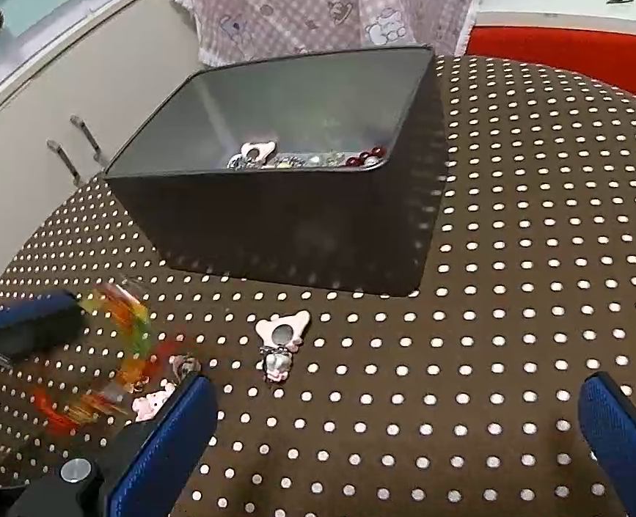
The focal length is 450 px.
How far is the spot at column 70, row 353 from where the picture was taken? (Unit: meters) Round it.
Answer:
The camera is 0.22 meters from the spot at column 70, row 353.
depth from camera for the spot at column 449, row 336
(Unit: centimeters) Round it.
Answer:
Roughly 17 centimeters from the viewpoint.
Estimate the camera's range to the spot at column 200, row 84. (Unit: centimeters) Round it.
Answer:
It's about 25 centimeters away.
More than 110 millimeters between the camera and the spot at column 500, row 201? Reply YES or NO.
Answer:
YES
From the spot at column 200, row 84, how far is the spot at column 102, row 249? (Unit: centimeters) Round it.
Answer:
About 12 centimeters, straight-line.
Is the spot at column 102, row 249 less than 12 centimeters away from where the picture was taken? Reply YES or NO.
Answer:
NO
